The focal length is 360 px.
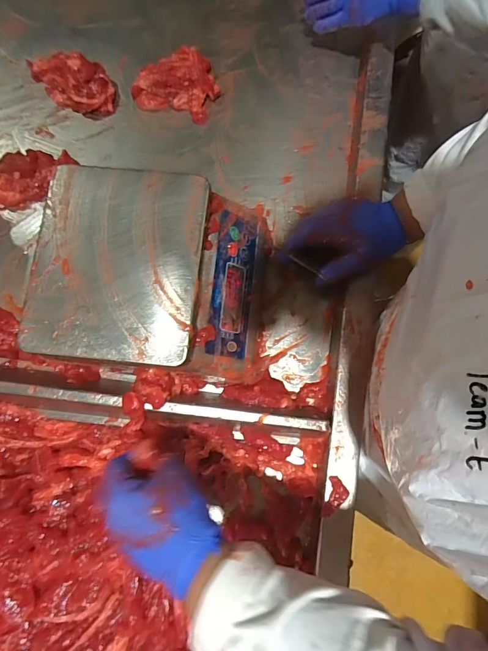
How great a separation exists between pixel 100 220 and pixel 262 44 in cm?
42.1

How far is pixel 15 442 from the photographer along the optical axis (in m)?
0.47

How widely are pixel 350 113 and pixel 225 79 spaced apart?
0.20 meters

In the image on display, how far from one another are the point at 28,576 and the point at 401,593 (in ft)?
3.71

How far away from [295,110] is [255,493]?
22.05 inches

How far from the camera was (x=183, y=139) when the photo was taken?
567 millimetres

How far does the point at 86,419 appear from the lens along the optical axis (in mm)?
483

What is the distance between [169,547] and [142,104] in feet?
1.98

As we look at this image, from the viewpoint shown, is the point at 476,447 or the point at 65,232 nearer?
the point at 476,447

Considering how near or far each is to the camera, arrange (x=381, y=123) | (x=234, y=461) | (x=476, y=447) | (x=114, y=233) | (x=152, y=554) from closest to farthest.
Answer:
(x=476, y=447) < (x=152, y=554) < (x=114, y=233) < (x=234, y=461) < (x=381, y=123)

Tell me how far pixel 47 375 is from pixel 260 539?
34.0cm

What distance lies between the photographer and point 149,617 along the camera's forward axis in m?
0.41

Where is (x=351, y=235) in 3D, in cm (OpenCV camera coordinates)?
(13.2, -11.1, 44.8)

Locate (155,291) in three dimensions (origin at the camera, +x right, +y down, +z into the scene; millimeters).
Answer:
(-98, -37, 399)

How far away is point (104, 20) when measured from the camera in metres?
0.61

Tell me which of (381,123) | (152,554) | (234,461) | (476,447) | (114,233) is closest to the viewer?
(476,447)

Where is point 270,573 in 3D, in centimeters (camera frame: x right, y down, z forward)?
(2.0, 18.4, 27.1)

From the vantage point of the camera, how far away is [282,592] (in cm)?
25.9

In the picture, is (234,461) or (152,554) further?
(234,461)

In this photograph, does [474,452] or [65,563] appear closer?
[474,452]

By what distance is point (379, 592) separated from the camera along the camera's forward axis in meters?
1.10

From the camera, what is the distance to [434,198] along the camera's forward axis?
40.7 centimetres

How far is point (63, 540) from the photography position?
42.3cm
